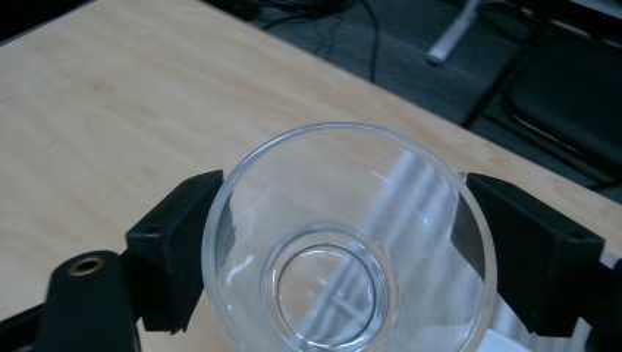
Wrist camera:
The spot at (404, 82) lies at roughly 1.328 metres from the camera.
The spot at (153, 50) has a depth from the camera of 0.408 metres.
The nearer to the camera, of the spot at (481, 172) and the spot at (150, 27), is the spot at (481, 172).
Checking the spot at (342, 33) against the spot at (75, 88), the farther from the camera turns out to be the spot at (342, 33).
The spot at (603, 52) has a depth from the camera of 0.759 metres.
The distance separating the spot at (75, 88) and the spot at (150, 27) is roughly 0.135 metres.
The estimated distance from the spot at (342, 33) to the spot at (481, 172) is 1.308 metres.
